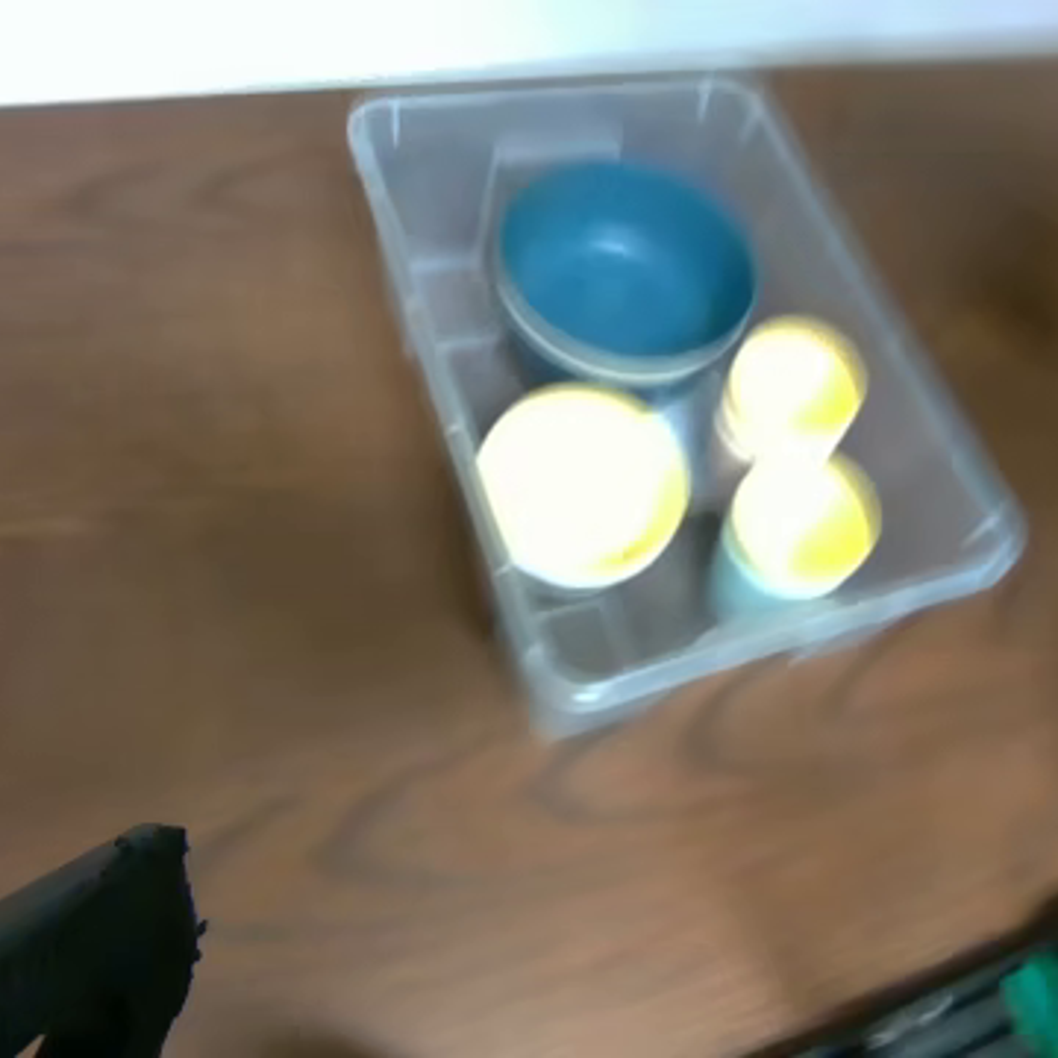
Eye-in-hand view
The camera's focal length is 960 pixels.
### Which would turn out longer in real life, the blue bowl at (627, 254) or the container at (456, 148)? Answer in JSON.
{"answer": "container"}

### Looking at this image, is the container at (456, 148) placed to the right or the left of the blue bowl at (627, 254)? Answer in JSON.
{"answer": "left"}

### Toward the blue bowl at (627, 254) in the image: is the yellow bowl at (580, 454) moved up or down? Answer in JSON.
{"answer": "up"}

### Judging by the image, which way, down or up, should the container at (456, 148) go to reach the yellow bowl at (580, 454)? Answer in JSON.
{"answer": "down"}

